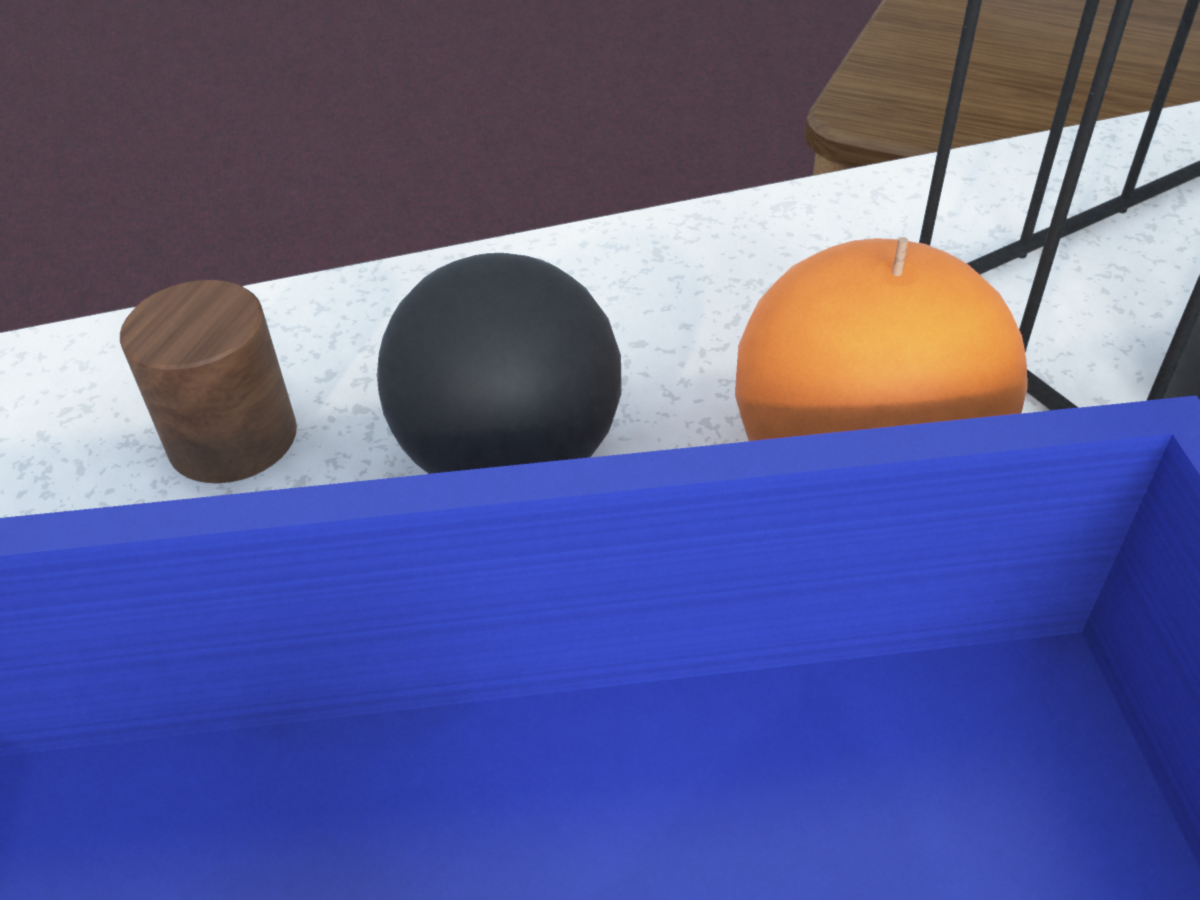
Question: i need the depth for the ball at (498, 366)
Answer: Roughly 11.5 in.

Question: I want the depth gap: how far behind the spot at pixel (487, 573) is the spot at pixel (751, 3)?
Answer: Estimated 76.3 in.

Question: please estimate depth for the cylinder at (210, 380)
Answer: 12.6 in, roughly.

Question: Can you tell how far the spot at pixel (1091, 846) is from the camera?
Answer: It's roughly 10.1 in from the lens.

